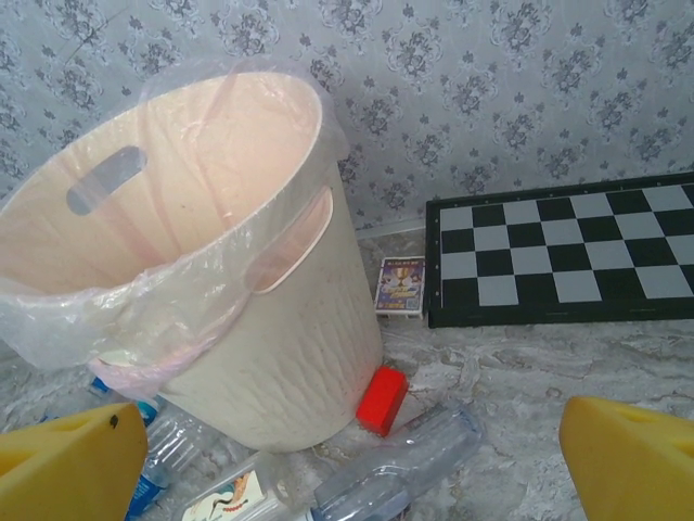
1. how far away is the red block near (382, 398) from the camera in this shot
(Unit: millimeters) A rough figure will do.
~427 millimeters
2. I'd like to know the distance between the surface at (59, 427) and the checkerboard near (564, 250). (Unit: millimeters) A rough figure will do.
~497 millimeters
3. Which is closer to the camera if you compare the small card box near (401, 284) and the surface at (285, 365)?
the surface at (285, 365)
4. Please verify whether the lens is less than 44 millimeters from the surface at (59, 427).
no
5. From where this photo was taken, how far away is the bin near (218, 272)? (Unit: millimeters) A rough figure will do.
~230 millimeters
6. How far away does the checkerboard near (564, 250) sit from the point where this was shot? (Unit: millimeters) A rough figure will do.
~475 millimeters
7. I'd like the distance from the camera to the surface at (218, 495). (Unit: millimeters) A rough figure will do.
~373 millimeters
